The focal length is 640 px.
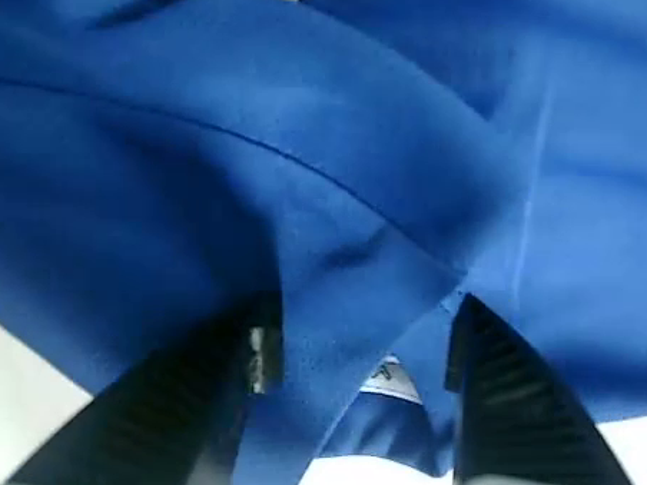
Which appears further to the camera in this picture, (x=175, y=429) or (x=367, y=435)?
(x=367, y=435)

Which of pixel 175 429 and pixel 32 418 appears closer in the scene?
pixel 175 429

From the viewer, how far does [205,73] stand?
0.12 metres

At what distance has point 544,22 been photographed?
4.42 inches

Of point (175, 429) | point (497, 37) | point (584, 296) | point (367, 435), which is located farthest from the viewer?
point (367, 435)

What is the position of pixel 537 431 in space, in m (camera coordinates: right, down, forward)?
(0.031, 0.027, 0.094)

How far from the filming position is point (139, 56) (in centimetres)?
11.6

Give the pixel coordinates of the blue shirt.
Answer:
[130,165]

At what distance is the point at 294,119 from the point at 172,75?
0.078 feet

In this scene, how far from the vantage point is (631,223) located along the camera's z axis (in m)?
0.14

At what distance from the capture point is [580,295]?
0.14 meters

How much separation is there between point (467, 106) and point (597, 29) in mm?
25

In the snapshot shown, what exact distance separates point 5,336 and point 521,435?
0.456 feet

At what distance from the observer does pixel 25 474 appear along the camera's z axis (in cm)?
8.2

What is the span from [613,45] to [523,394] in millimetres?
63

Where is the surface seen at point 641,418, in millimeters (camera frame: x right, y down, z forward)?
(76, 42, 156)

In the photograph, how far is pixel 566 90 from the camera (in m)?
0.12

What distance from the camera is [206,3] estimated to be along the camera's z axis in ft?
0.37
